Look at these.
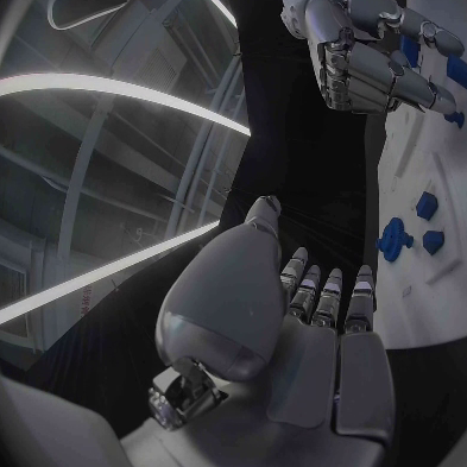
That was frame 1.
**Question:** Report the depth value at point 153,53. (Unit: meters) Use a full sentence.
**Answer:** The distance between the lens and point 153,53 is 1.61m.

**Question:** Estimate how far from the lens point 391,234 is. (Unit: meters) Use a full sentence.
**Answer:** The range from the camera to point 391,234 is 0.16m.

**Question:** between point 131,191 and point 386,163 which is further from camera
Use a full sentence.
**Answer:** Between point 131,191 and point 386,163, the one lying at greater depth is point 131,191.

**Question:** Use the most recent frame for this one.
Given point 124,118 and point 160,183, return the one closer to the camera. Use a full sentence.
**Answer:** Comparing point 124,118 with point 160,183, the nearer to the camera is point 124,118.

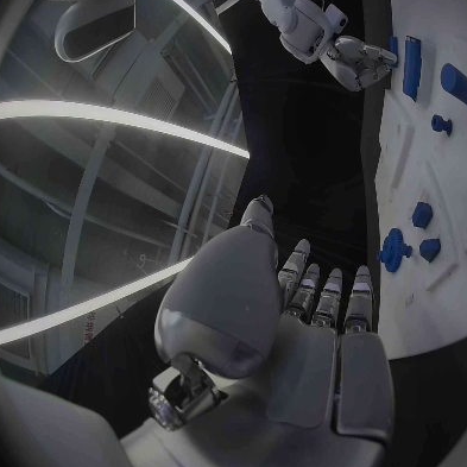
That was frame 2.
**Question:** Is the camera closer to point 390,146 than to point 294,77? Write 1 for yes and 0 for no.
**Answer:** 1

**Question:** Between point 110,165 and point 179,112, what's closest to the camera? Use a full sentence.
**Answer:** For point 110,165 versus point 179,112, closer to the camera is point 110,165.

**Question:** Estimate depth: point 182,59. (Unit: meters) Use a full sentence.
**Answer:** Looking through the camera, point 182,59 is about 2.01m away.

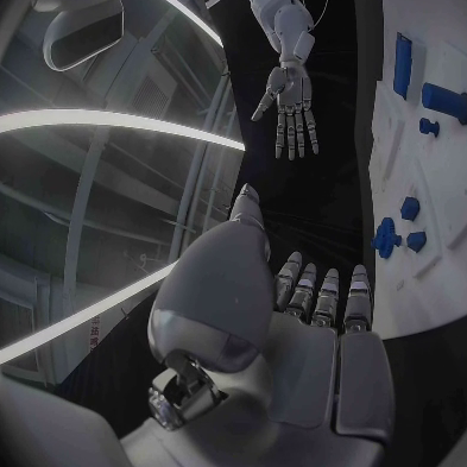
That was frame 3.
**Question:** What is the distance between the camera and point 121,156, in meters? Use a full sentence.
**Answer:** From the viewpoint of this photo, point 121,156 is 1.93m away.

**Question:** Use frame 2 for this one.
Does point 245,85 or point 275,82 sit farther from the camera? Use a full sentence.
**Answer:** Between point 245,85 and point 275,82, the greater distance from the camera belongs to point 245,85.

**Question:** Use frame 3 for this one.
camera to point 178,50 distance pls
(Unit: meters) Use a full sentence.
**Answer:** The distance from the camera to point 178,50 comes out to 1.95m.

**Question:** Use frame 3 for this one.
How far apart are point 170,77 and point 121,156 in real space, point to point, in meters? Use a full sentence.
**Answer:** The distance of point 170,77 from point 121,156 is about 1.34m.

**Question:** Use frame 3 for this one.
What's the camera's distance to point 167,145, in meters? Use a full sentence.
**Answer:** The distance from the camera to point 167,145 is 2.45m.

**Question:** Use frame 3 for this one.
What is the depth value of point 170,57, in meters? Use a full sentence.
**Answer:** Point 170,57 lies at roughly 1.91m from the camera.

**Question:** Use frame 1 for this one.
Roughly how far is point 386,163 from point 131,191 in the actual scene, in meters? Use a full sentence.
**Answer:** Point 386,163 and point 131,191 are 2.84m apart.

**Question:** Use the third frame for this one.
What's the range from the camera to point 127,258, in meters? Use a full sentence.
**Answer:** In camera coordinates, point 127,258 has a depth of 2.38m.

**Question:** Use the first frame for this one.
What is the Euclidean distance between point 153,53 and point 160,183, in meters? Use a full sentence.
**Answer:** The segment joining point 153,53 and point 160,183 has a length of 1.70m.

